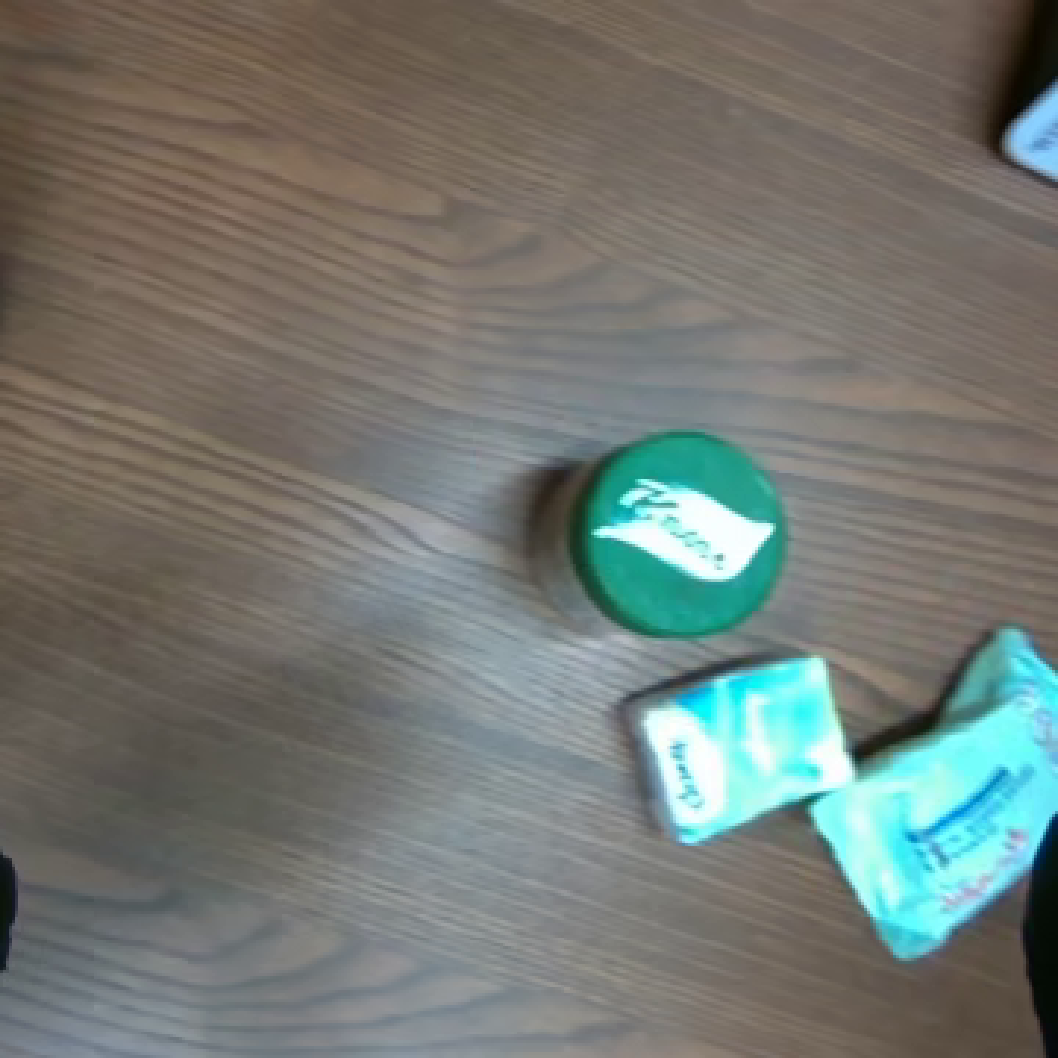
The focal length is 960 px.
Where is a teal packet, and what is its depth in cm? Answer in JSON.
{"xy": [944, 812], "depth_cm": 36.0}
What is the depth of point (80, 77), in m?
0.368
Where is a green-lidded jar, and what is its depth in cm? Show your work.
Pixel: (662, 533)
Endpoints: (661, 436), (661, 636)
Size in the image = 636 − 436 = 200 px
Actual size ≈ 6.2 cm
Distance = focal length × actual size / size in the image = 960 × 6.2 / 200 = 29.8 cm
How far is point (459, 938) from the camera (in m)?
0.364
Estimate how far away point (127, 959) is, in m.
0.348
